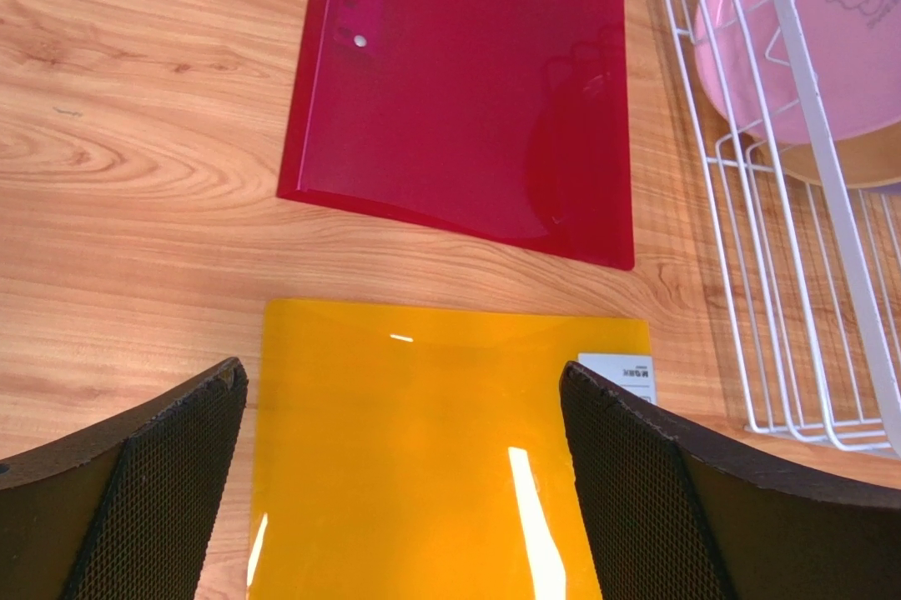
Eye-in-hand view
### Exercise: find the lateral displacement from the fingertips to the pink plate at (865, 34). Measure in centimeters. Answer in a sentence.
Laterally, the pink plate at (865, 34) lies away from the gripper tips by 29.0 centimeters to the right.

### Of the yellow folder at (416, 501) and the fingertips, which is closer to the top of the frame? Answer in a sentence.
The fingertips are nearer the top of the frame than the yellow folder at (416, 501).

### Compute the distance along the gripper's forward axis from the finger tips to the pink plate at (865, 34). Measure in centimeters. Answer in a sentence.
The pink plate at (865, 34) lies ahead of the gripper tips, along the gripper axis, by 27.0 centimeters.

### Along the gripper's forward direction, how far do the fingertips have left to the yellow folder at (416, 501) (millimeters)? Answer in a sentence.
The forward distance from the fingertips along the gripper's pointing direction to the yellow folder at (416, 501) is 24 millimeters.

